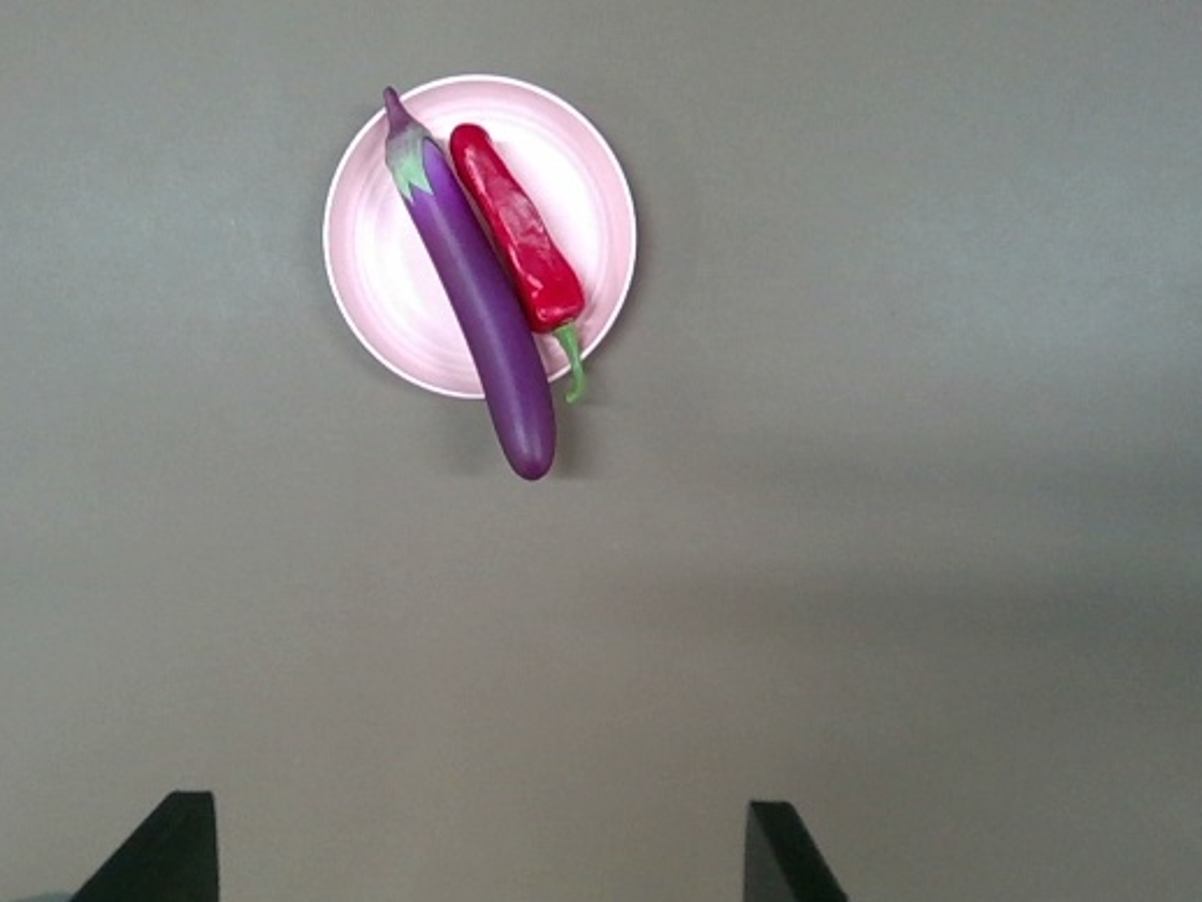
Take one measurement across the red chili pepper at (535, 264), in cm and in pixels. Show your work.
Actual span ~ 15.7 cm
Edge pixels: (468, 123), (581, 360)
Apparent span = sqrt((581 - 468)**2 + (360 - 123)**2) = 263 px
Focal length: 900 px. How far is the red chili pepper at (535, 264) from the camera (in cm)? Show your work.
Distance = focal length * actual span / apparent span = 900 * 15.7 / 263 = 53.7 cm
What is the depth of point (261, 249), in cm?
59.8
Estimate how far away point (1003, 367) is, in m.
0.600
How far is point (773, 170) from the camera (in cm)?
58.1
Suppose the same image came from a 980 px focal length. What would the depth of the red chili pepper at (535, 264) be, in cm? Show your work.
Distance = focal length * actual span / apparent span = 980 * 15.7 / 263 = 58.5 cm
